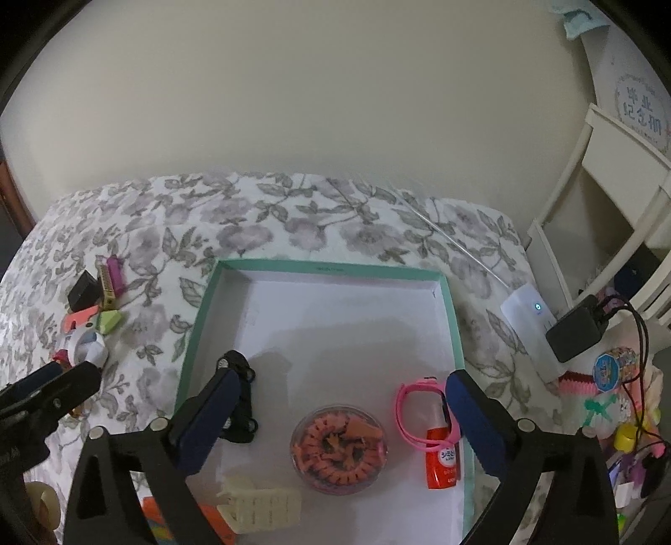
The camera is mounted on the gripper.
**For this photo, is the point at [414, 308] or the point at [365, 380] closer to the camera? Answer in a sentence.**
Comparing the point at [414, 308] and the point at [365, 380], the smaller distance from the camera belongs to the point at [365, 380].

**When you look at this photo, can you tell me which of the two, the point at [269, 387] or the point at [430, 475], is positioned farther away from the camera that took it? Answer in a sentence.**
Comparing the point at [269, 387] with the point at [430, 475], the object at greater depth is the point at [269, 387].

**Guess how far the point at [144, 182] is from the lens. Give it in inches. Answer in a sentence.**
Seen from the camera, the point at [144, 182] lies at a depth of 15 inches.

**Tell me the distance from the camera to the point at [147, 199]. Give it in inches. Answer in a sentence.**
The point at [147, 199] is at a depth of 14 inches.

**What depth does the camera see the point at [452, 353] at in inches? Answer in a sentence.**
The photo places the point at [452, 353] at a depth of 8 inches.

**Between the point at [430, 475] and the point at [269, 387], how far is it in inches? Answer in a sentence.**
Measured in 3D, the distance from the point at [269, 387] to the point at [430, 475] is 6 inches.

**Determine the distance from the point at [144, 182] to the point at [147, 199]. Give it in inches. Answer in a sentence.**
The distance of the point at [144, 182] from the point at [147, 199] is about 3 inches.

